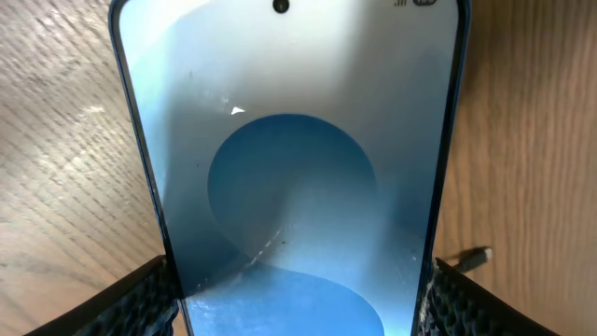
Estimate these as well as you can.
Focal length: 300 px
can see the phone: yes
